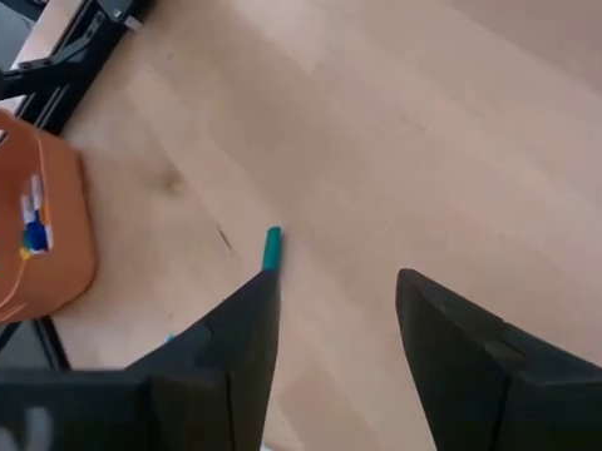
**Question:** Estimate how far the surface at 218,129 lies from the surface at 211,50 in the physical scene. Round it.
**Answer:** 9 cm

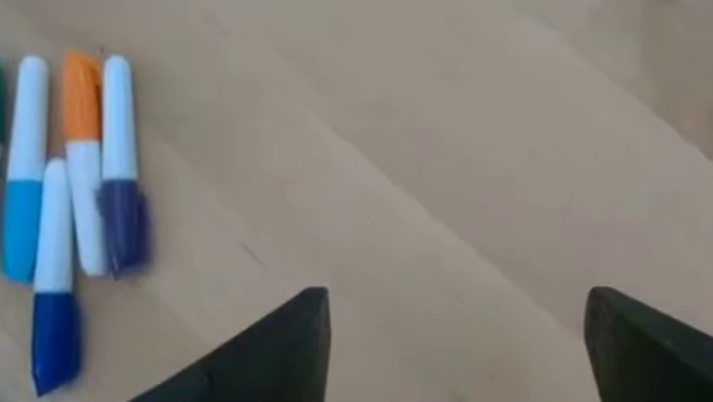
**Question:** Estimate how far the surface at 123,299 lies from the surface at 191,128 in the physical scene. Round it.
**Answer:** 7 cm

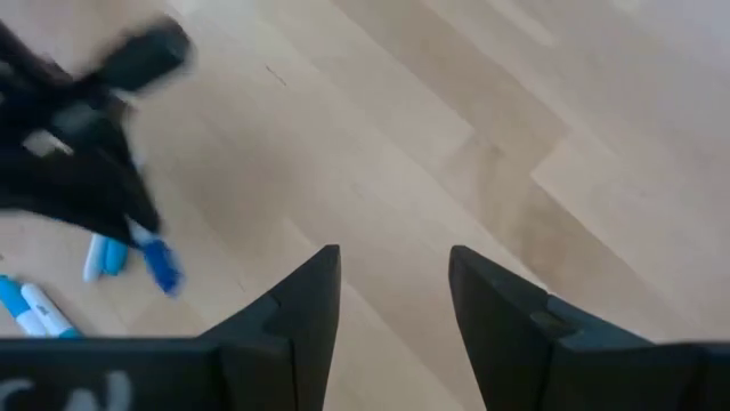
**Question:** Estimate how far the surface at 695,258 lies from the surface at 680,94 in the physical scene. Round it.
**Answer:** 12 cm

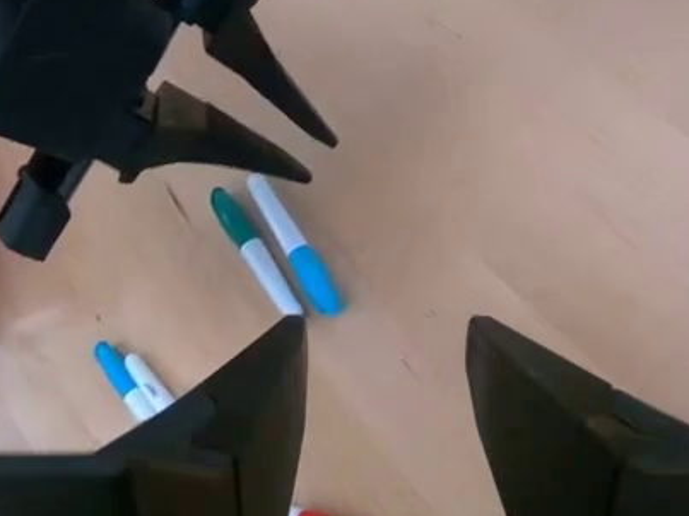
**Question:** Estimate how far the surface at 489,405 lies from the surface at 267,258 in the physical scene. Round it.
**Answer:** 20 cm

